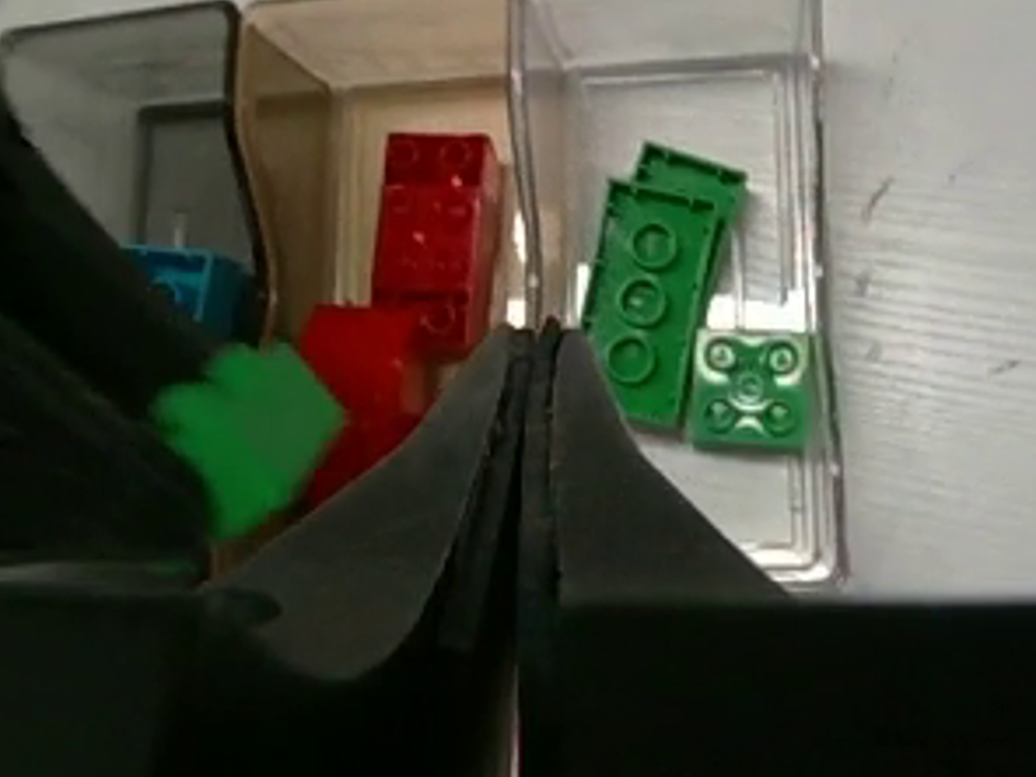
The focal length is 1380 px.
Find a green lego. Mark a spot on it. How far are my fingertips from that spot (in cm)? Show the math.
Where the fingertips would meet: at (537, 362), depth ≈ 14.9 cm
Green lego: at (754, 379), depth ≈ 36.9 cm
Forward = object depth − fingertip depth = 36.9 − 14.9 = 22.0 cm
Right of the fingertips ≈ 4.9 cm
Down from the fingertips ≈ 2.9 cm
Distance = √(forward² + right² + down²) = √(22.0² + 4.9² + 2.9²) = 22.7 cm
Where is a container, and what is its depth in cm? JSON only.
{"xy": [691, 57], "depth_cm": 41.7}
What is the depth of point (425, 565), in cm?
8.4
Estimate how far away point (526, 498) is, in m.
0.098
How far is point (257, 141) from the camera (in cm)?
38.1
